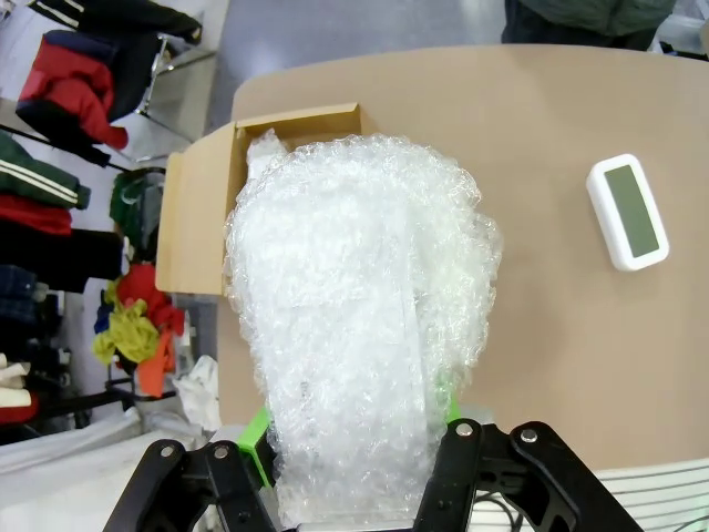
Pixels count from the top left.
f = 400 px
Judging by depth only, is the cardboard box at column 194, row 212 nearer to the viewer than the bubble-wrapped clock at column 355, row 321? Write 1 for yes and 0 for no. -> 0
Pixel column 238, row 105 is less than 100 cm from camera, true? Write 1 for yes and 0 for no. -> 1
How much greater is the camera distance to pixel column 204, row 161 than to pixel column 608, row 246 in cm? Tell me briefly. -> Around 12.3 cm, I think.
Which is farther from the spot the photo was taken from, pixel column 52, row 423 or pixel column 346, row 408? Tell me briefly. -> Probably pixel column 52, row 423.
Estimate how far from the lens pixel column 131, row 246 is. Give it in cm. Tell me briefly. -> Approximately 163.6 cm.
